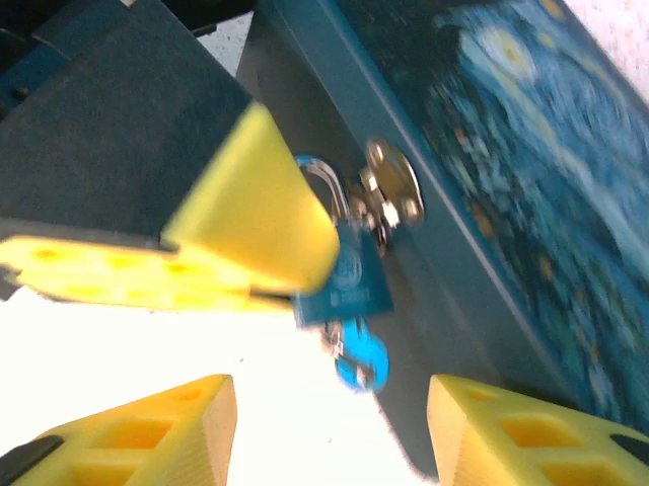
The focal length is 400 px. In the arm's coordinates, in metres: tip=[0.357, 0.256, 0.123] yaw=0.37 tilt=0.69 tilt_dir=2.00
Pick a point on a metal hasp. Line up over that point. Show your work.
Metal hasp: at (391, 198)
Spot straight below the gripper: (342, 365)
Error right in the image ~ 0.015 m
Error up in the image ~ 0.045 m
Image right, in the arm's axes = (cos(yaw), sin(yaw)) = (cos(0.37), sin(0.37)) = (0.932, 0.362)
Image up, in the arm's axes = (-sin(yaw), cos(yaw)) = (-0.362, 0.932)
Move = error right * image right + error up * image up = 0.015 * (0.932, 0.362) + 0.045 * (-0.362, 0.932) = (-0.002, 0.047) m
Goal = tip + move = (0.357, 0.256) + (-0.002, 0.047) = (0.355, 0.303) m
Distance to move = sqrt((-0.002)**2 + 0.047**2) = 0.047 m
Lined up before the move (within 0.02 m)? 0.047 >= 0.02, so no
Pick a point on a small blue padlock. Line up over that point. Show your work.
Small blue padlock: at (352, 281)
Spot straight below the gripper: (342, 365)
Error right in the image ~ 0.006 m
Error up in the image ~ 0.026 m
Image right, in the arm's axes = (cos(yaw), sin(yaw)) = (cos(0.37), sin(0.37)) = (0.932, 0.362)
Image up, in the arm's axes = (-sin(yaw), cos(yaw)) = (-0.362, 0.932)
Move = error right * image right + error up * image up = 0.006 * (0.932, 0.362) + 0.026 * (-0.362, 0.932) = (-0.004, 0.026) m
Goal = tip + move = (0.357, 0.256) + (-0.004, 0.026) = (0.353, 0.282) m
Distance to move = sqrt((-0.004)**2 + 0.026**2) = 0.026 m
Lined up before the move (within 0.02 m)? 0.026 >= 0.02, so no
